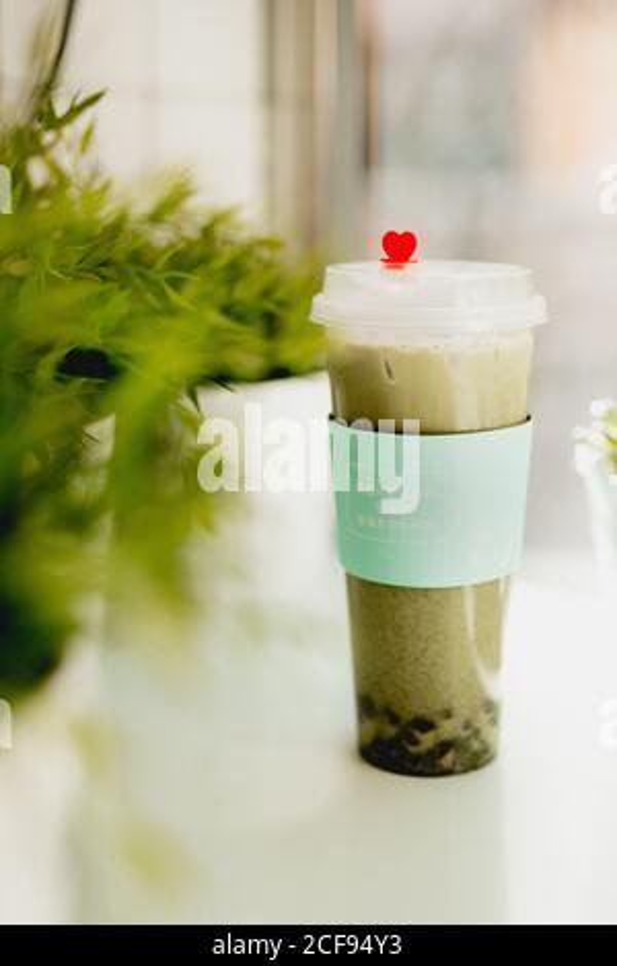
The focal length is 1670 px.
<question>Would the matcha green drink near <447, 399> go between two walls 20 cm apart?
A: No B: Yes</question>
<answer>B: Yes</answer>
<question>How wide is the mint green cup sleeve near <430, 504> where the fingers would close on it?
A: 5 cm B: 8 cm</question>
<answer>B: 8 cm</answer>
<question>Along whichever side is longest, how long is the matcha green drink near <447, 399>?
A: 57 cm B: 21 cm C: 95 cm D: 34 cm</question>
<answer>B: 21 cm</answer>
<question>Give me the range from the camera to the mint green cup sleeve near <430, 504>.
A: 31 cm B: 66 cm</question>
<answer>B: 66 cm</answer>
<question>Looking at this picture, how long is the clear plastic lid near <428, 296>?
A: 9 cm B: 5 cm C: 2 cm</question>
<answer>A: 9 cm</answer>
<question>Depth of the matcha green drink near <447, 399> from the viewer?
A: 65 cm B: 111 cm C: 190 cm</question>
<answer>A: 65 cm</answer>
